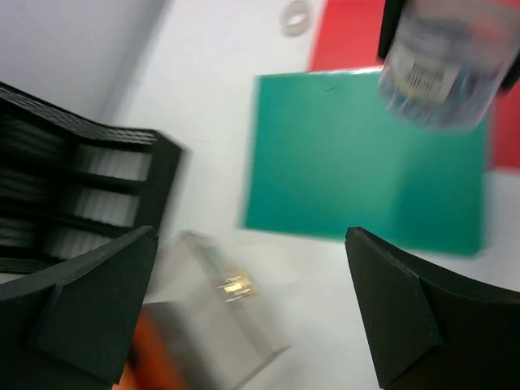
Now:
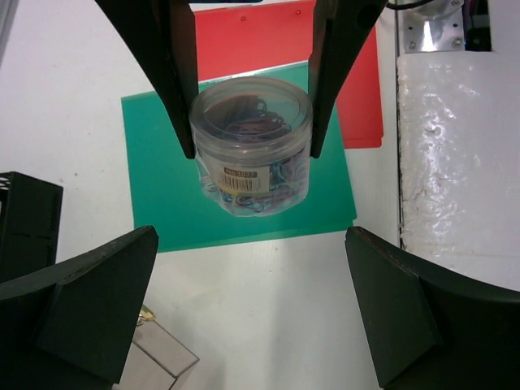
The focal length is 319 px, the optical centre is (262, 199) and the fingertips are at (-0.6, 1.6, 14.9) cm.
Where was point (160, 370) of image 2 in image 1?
[250, 347]
